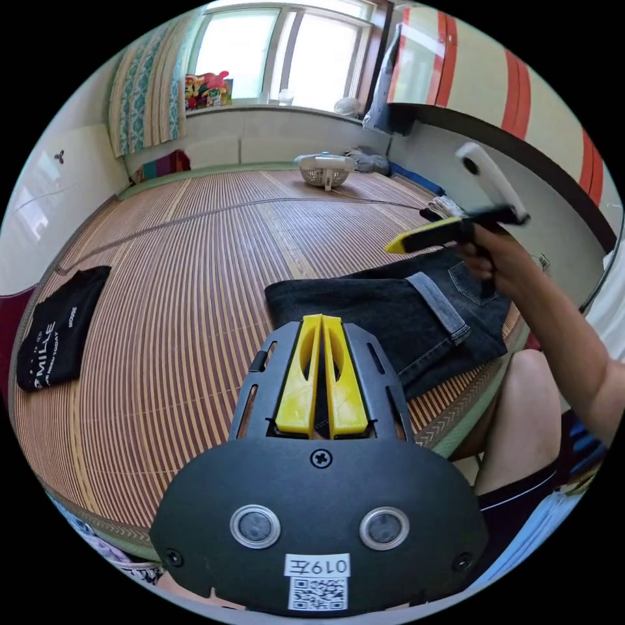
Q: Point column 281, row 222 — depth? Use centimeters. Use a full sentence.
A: Relative to the camera, point column 281, row 222 sits at a depth of 54.6 centimeters.
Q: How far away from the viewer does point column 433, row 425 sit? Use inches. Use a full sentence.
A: Looking through the camera, point column 433, row 425 is about 10.2 inches away.
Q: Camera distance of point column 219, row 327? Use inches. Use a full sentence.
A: Looking through the camera, point column 219, row 327 is about 11.6 inches away.
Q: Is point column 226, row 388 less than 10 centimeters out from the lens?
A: No.
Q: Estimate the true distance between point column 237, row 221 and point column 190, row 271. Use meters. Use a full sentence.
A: The segment joining point column 237, row 221 and point column 190, row 271 has a length of 0.269 meters.
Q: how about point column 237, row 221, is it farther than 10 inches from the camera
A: Yes.
